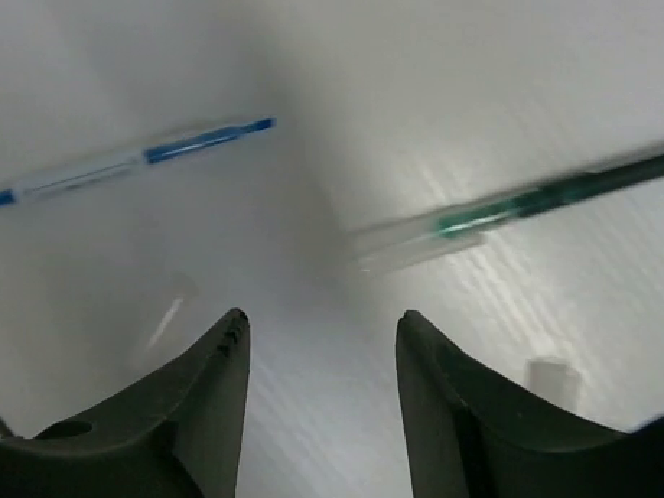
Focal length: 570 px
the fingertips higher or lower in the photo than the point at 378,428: higher
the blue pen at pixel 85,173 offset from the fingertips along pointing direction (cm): 6.7
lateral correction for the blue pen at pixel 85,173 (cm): left 8.3
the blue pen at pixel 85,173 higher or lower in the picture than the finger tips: higher
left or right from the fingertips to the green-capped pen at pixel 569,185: right
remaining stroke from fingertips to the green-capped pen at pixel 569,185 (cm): 5.6
